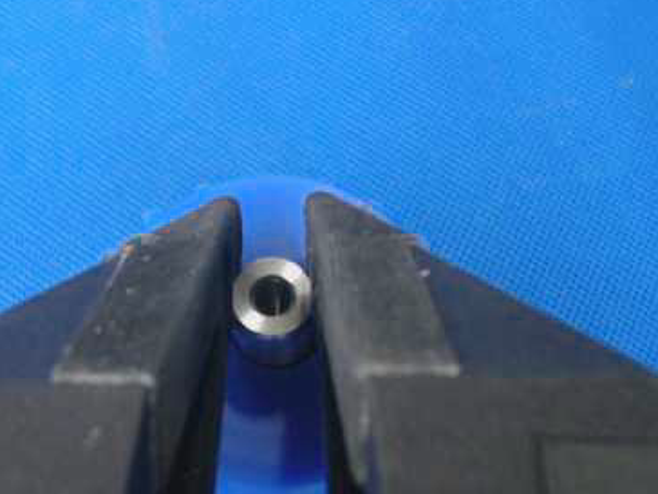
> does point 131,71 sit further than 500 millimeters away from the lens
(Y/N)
N
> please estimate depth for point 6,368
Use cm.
The depth is 8.7 centimeters.
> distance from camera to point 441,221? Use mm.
221 millimeters or so.
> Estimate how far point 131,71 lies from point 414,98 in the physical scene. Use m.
I'd say 0.057 meters.
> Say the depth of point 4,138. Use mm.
Approximately 222 millimeters.
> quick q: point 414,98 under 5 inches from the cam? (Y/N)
N
